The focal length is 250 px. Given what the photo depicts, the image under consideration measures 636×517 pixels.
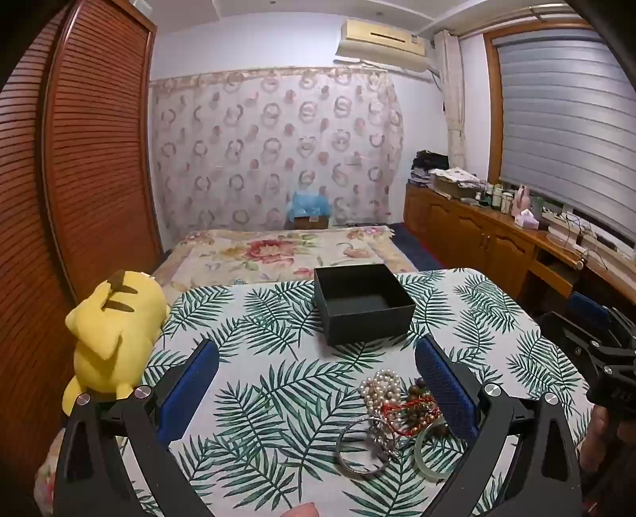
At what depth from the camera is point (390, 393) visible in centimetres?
24.6

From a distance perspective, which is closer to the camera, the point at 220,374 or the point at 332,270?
the point at 220,374

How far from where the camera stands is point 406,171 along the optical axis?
7.122ft

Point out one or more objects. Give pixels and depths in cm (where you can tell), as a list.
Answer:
- silver bangle (359,447)
- yellow plush toy (113,338): 38.9 cm

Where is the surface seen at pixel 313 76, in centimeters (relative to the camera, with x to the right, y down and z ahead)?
(-3.9, -169.6, 163.5)

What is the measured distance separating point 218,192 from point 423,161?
1.895 meters

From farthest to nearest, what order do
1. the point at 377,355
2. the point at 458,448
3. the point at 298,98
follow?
the point at 298,98 > the point at 377,355 > the point at 458,448

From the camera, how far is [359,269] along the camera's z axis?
42.0cm

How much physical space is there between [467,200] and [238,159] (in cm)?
188.7

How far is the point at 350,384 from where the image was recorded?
272 mm

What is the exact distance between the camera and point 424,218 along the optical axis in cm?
202.2

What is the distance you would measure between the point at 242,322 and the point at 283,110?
6.618 ft

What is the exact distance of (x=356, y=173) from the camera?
6.899 feet

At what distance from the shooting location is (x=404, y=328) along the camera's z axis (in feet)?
1.107

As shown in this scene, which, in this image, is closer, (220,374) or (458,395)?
(458,395)

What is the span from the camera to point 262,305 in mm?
409

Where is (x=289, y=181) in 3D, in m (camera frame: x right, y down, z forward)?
(-0.246, -0.795, 2.071)

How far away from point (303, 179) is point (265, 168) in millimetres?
357
